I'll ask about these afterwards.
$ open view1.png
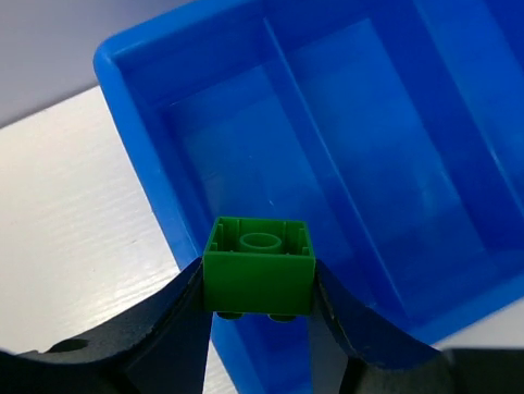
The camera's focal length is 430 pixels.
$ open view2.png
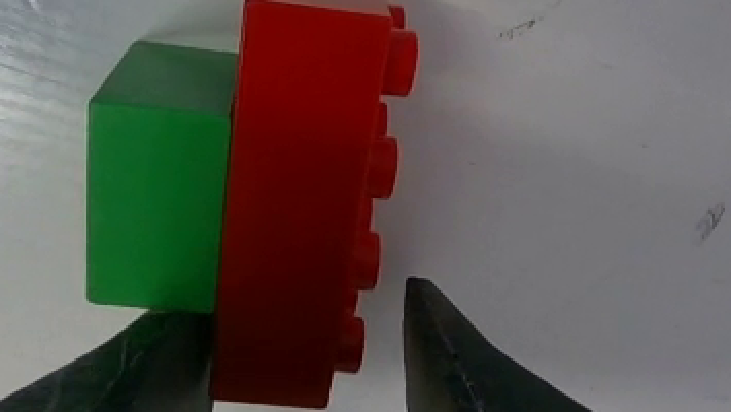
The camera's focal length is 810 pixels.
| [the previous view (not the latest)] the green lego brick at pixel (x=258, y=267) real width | 0.032 m |
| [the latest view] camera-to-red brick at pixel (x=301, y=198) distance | 0.113 m |
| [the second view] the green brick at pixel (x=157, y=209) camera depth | 0.114 m |
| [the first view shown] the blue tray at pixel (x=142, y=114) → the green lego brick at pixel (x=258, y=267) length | 0.132 m |
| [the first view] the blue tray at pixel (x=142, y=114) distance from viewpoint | 0.217 m |
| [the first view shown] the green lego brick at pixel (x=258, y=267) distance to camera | 0.122 m |
